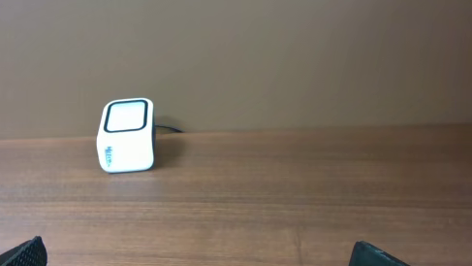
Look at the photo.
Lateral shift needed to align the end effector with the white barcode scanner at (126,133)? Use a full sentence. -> The lateral offset of the white barcode scanner at (126,133) from the gripper fingertips is 11.8 cm left.
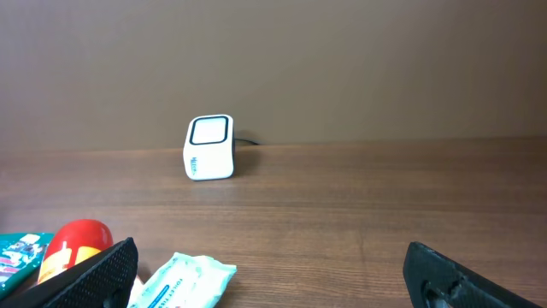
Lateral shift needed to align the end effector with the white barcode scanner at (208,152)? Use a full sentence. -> The lateral offset of the white barcode scanner at (208,152) from the gripper fingertips is 11.6 cm left.
